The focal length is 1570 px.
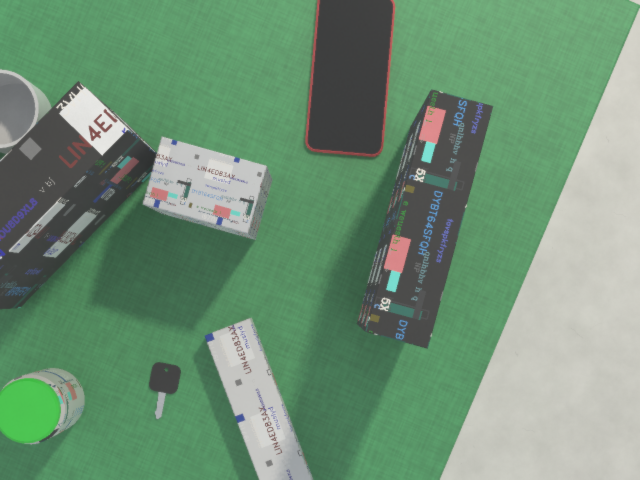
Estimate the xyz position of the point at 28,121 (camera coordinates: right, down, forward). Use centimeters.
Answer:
(-27.6, -11.2, 149.0)

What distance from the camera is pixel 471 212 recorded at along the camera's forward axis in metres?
1.49

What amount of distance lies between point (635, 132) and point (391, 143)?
78.8 centimetres

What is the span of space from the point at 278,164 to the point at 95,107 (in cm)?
31.4

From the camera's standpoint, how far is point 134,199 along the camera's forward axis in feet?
4.89

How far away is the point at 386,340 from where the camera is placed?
4.881 feet

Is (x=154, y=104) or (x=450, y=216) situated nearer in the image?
(x=450, y=216)

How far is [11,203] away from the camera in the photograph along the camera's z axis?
47.55 inches

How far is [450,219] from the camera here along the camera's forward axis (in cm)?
121.2

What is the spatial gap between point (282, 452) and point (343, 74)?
35.9 cm

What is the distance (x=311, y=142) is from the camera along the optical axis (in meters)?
1.49

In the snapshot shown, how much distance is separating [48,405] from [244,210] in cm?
23.8

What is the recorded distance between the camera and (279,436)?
144.5cm

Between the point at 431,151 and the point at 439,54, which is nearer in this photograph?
the point at 431,151

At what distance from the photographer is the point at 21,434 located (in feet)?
4.41

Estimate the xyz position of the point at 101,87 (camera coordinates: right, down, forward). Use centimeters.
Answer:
(-20.8, -14.5, 149.5)
